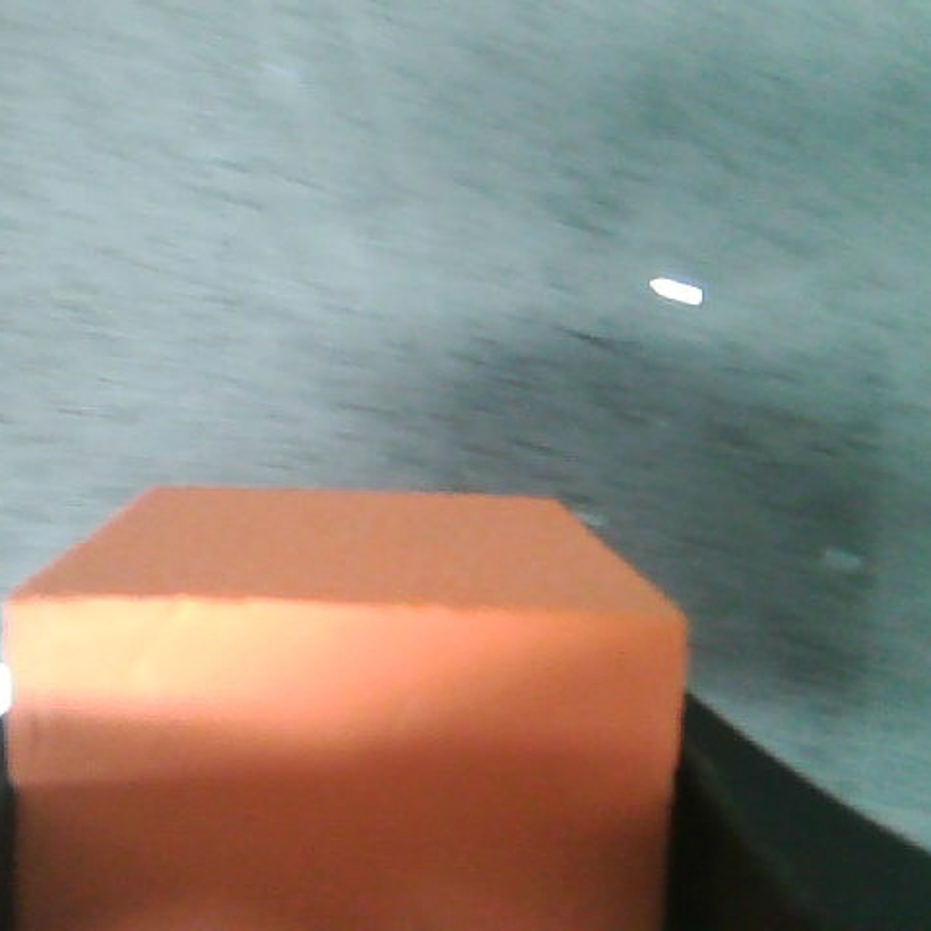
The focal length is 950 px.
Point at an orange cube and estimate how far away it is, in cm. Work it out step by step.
Pixel: (309, 708)
Opposite edges: (10, 709), (679, 709)
Span in the image = 679 − 10 = 669 px
True span ≈ 5.6 cm
Distance = focal length × true span ÷ span in the image = 950 × 5.6 ÷ 669 = 8.0 cm
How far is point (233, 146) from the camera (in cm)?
22.2
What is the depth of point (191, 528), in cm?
10.5
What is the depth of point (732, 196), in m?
0.21
